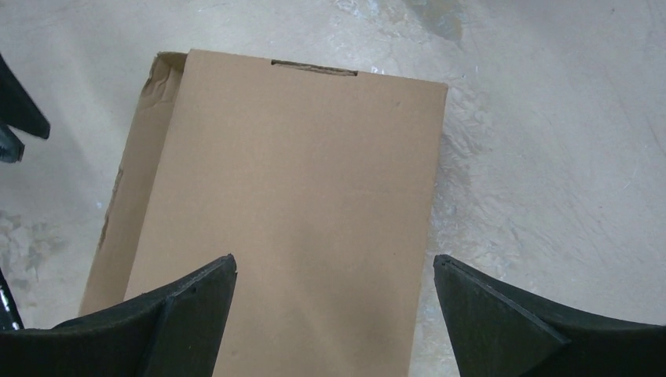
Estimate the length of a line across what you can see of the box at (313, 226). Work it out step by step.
Real size ≈ 21.8 cm
Endpoints: (112, 198), (426, 243)
Apparent size = √((426 - 112)² + (243 - 198)²) = 317 px
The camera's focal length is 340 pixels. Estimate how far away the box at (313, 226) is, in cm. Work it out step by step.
Depth = focal length · real size / apparent size = 340 · 21.8 / 317 = 23.4 cm
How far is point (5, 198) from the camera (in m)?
0.294
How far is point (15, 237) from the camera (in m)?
0.287
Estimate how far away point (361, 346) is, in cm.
19.8
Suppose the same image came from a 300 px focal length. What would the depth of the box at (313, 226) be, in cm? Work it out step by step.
Depth = focal length · real size / apparent size = 300 · 21.8 / 317 = 20.6 cm
